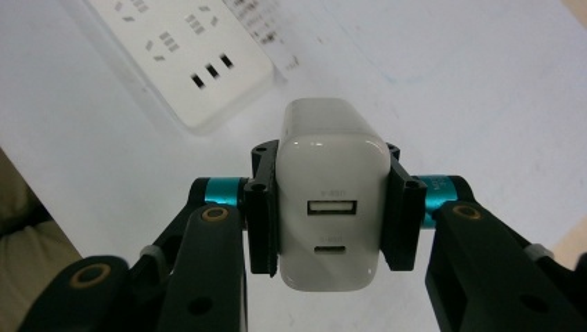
When the white charger at column 331, row 190 and pixel column 389, row 54 are compared by camera distance, the farther is pixel column 389, row 54.
When pixel column 475, row 44 and pixel column 137, row 176 are compared by camera distance, the farther is pixel column 475, row 44.
When pixel column 346, row 199 and pixel column 510, row 169 are compared by camera distance, the farther is pixel column 510, row 169.
When pixel column 24, row 210 and pixel column 272, row 78 are compared by camera distance, the farther is pixel column 24, row 210.
The estimated distance from pixel column 272, row 78 to the white charger at column 331, row 190 is 18.8 cm.
Pixel column 475, row 44 and pixel column 389, row 54 are 8.8 cm apart.
